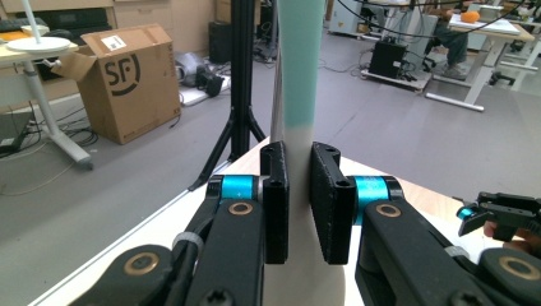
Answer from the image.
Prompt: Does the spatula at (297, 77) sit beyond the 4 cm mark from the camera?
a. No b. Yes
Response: b. Yes

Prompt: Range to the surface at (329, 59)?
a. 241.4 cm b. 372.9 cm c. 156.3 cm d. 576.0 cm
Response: b. 372.9 cm

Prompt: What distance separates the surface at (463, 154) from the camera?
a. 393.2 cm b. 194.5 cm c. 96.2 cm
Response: b. 194.5 cm

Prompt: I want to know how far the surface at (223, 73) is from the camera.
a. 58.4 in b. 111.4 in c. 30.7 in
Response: b. 111.4 in

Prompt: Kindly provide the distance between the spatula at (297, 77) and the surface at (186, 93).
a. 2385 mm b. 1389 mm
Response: a. 2385 mm

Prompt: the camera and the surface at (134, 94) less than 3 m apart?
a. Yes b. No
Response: a. Yes

